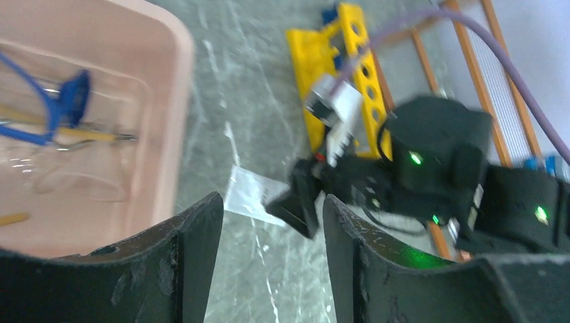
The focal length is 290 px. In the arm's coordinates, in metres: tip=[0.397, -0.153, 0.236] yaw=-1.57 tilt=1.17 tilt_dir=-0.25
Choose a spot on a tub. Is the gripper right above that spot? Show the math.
Tub: pixel (171, 101)
Where the gripper would land: (179, 212)
Offset right in the image: about -0.043 m
Offset up in the image: about 0.072 m
Image right, in the arm's axes = (cos(yaw), sin(yaw)) = (cos(-1.57), sin(-1.57)) = (0.001, -1.000)
Image up, in the arm's axes = (-sin(yaw), cos(yaw)) = (1.000, 0.001)
Move = offset right * image right + offset up * image up = -0.043 * (0.001, -1.000) + 0.072 * (1.000, 0.001) = (0.072, 0.043) m
Target = tip + move = (0.397, -0.153) + (0.072, 0.043) = (0.469, -0.110) m
Distance to move = sqrt(0.072^2 + 0.043^2) = 0.084 m
Lined up (within 0.02 m)? 0.084 >= 0.02, so no
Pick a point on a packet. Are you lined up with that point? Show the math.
Packet: pixel (245, 192)
Where the gripper would land: (179, 212)
Offset right in the image: about 0.082 m
Offset up in the image: about 0.030 m
Image right, in the arm's axes = (cos(yaw), sin(yaw)) = (cos(-1.57), sin(-1.57)) = (0.001, -1.000)
Image up, in the arm's axes = (-sin(yaw), cos(yaw)) = (1.000, 0.001)
Move = offset right * image right + offset up * image up = 0.082 * (0.001, -1.000) + 0.030 * (1.000, 0.001) = (0.030, -0.082) m
Target = tip + move = (0.397, -0.153) + (0.030, -0.082) = (0.427, -0.235) m
Distance to move = sqrt(0.030^2 + (-0.082)^2) = 0.087 m
Lined up (within 0.02 m)? 0.087 >= 0.02, so no
